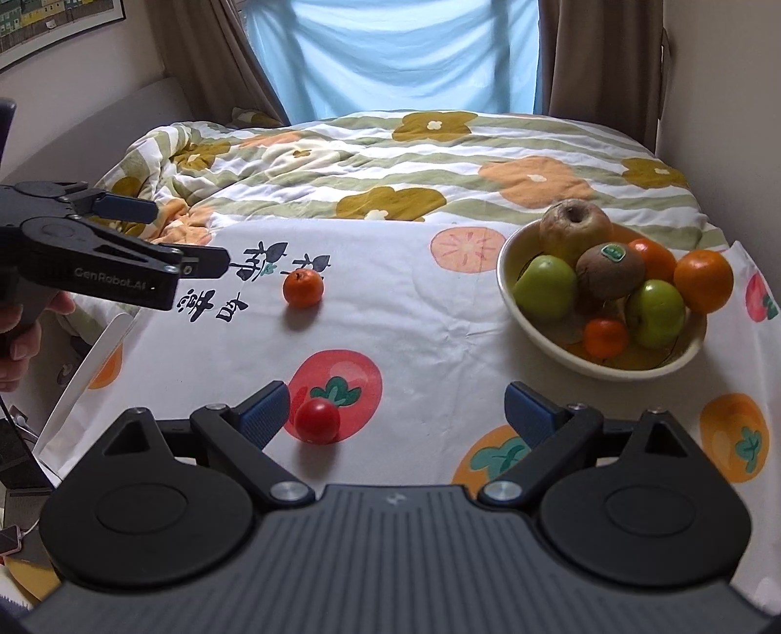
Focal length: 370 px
<question>If a grasp were aimed at the exact centre of this view, on which side of the kiwi would the gripper close, right or left?</question>
<answer>left</answer>
<question>If we want the kiwi and the tangerine located at (302, 287) less likely to touch, which way should the tangerine located at (302, 287) be nudged sideways in the picture, left or right?</question>
<answer>left</answer>
<question>The arm must reach the small red tomato located at (317, 422), starting from the brownish apple; which direction across the image is that, left or right?</question>
<answer>left</answer>
<question>Would pulling the tangerine located at (302, 287) toward the brownish apple mean dragging it to the left in the image?</question>
<answer>no</answer>
